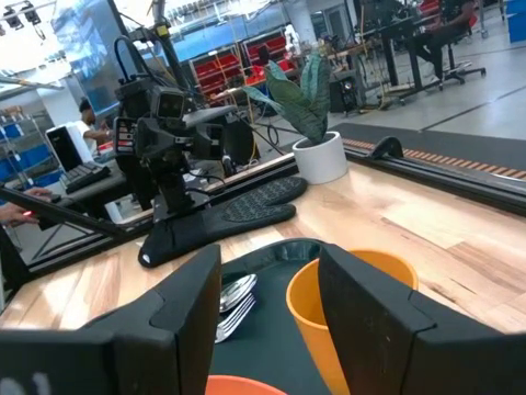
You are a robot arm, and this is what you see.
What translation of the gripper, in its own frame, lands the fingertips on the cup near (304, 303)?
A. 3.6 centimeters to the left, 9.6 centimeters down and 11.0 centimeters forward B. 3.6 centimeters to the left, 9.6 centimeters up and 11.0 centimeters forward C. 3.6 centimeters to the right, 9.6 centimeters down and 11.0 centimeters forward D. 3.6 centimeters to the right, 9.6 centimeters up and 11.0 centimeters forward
C.
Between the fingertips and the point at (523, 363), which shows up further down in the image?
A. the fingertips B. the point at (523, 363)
B.
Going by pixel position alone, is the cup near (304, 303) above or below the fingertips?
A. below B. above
A.
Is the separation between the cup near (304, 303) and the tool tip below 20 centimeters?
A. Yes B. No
A.
